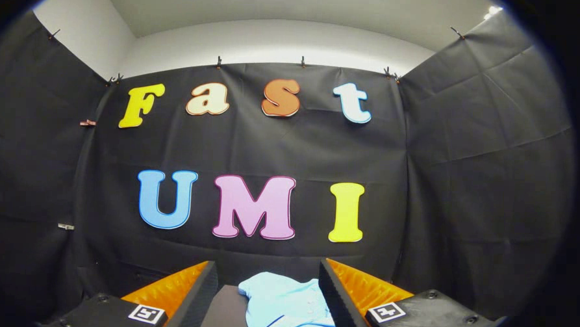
Compute the depth of the folded light-blue cotton shirt near x=288, y=314 in camera coordinates. (Unit: inches) Just the number. Answer: 11.9
Does the spot at x=188, y=27 or the spot at x=261, y=74 sit farther from the camera? Answer: spot at x=188, y=27
From this vantage point, how far off is the spot at x=358, y=78? (Unit: inches) Just the number. Answer: 43.2
